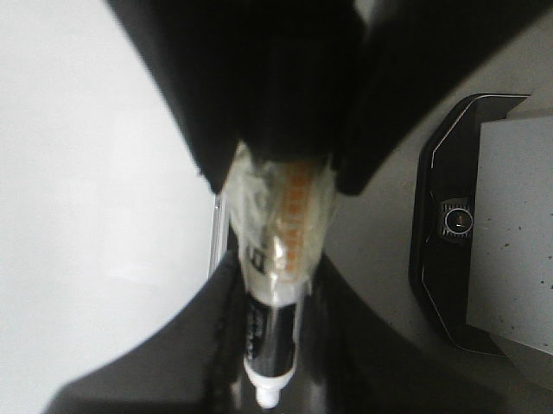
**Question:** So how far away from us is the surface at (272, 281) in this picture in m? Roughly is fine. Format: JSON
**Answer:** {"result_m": 0.10}

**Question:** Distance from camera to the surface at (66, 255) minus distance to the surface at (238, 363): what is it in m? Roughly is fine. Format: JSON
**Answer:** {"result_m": 0.20}

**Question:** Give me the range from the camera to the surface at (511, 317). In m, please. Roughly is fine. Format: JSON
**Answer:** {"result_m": 0.63}

